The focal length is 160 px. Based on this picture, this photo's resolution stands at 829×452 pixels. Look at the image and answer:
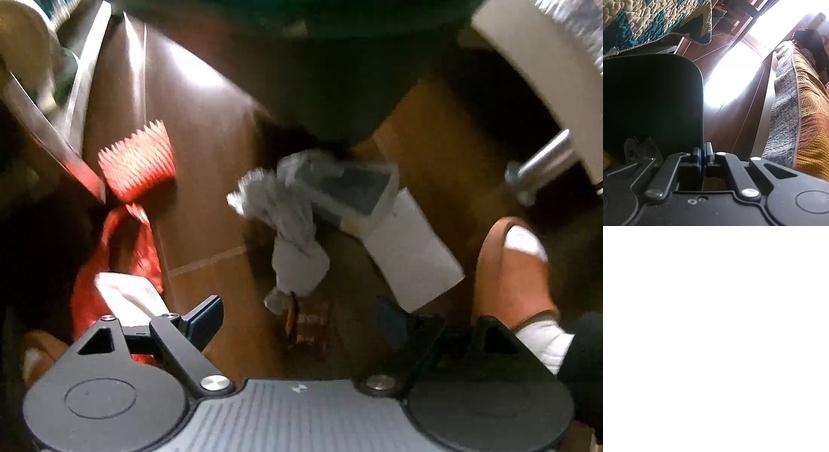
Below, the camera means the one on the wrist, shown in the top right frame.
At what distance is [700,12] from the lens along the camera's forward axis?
0.553m

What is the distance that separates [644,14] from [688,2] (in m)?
0.190

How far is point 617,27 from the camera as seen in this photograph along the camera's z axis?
0.859 feet

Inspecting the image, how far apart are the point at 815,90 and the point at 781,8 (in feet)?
4.724

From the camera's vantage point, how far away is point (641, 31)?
34.9cm

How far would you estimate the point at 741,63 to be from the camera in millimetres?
1251

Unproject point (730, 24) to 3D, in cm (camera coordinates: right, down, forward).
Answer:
(17.2, -93.5, 154.2)

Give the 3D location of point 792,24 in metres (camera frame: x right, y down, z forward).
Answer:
(0.826, -0.910, 1.389)

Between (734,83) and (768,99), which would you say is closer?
(768,99)

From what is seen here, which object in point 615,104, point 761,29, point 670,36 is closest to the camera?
point 615,104

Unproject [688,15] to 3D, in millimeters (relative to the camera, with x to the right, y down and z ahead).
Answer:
(-95, -351, 503)

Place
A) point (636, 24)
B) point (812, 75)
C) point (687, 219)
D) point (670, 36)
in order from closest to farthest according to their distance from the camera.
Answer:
point (687, 219) < point (636, 24) < point (812, 75) < point (670, 36)

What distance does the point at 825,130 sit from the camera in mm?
269

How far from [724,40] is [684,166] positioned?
1430 millimetres

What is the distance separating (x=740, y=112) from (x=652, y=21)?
62.0 cm

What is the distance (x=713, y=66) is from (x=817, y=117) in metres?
0.769

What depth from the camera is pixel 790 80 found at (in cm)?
56.8

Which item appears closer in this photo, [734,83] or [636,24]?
[636,24]

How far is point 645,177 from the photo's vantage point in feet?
0.226

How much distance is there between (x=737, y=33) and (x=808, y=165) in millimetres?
1709

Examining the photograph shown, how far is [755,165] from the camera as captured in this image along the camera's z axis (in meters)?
0.082

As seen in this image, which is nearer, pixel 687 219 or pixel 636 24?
pixel 687 219

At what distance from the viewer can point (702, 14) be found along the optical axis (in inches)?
22.45
